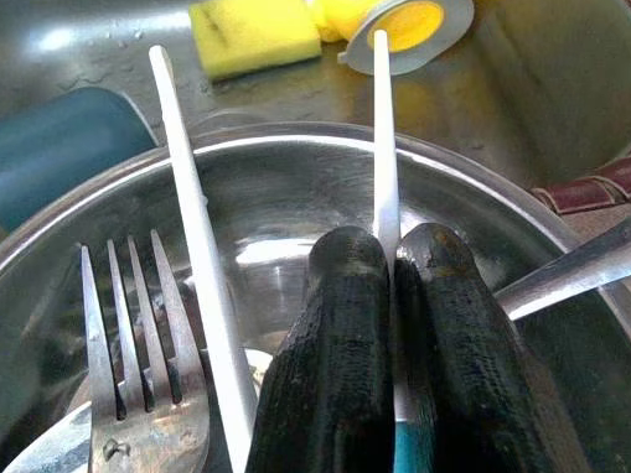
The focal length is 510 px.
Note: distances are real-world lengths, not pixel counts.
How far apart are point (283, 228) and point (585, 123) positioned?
0.18 m

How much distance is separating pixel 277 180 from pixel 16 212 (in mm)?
206

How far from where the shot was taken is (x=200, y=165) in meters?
0.14

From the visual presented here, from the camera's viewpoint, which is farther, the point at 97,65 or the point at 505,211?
the point at 97,65

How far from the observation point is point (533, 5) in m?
0.27

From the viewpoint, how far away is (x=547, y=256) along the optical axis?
0.370 feet

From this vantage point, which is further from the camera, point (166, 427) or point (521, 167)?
point (521, 167)

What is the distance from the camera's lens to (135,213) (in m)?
0.14

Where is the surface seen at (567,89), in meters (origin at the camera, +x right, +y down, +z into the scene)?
(0.134, -0.078, 0.252)

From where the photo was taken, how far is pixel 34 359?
14.6cm

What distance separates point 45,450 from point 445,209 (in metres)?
0.12

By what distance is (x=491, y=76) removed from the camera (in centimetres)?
34.1

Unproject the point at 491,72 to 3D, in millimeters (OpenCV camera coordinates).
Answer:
(125, -117, 340)

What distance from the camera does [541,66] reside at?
27.4cm

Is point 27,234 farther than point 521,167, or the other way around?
point 521,167

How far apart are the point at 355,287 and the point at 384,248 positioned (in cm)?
4.5

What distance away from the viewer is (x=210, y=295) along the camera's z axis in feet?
0.38
